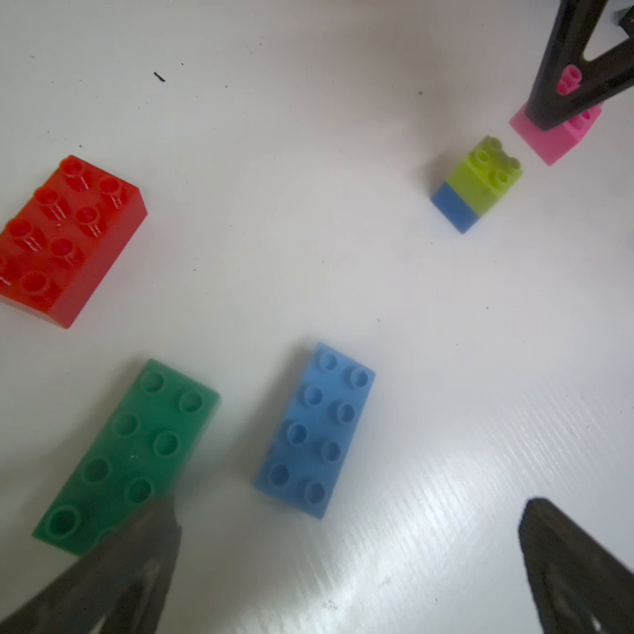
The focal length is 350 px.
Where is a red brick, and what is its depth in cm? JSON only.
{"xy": [57, 236], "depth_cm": 14.0}
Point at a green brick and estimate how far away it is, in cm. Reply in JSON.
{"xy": [129, 449], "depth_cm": 12.8}
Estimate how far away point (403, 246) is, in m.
0.219
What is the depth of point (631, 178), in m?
0.316
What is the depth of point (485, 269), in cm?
23.3
